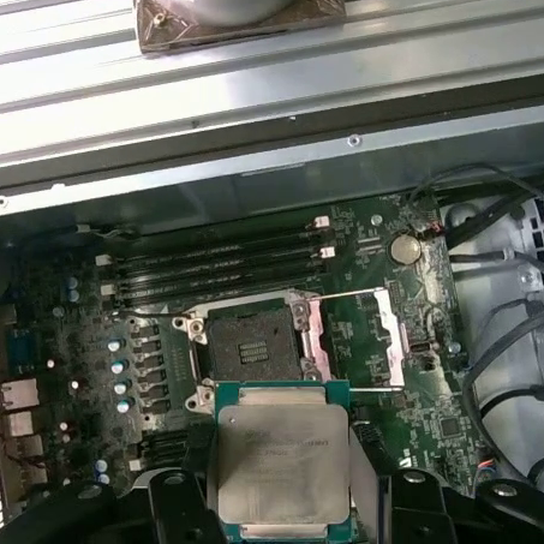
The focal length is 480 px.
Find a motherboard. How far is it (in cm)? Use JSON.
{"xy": [125, 333], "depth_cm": 32.6}
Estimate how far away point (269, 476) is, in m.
0.155
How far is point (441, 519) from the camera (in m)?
0.095
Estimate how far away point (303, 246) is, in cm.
32.4
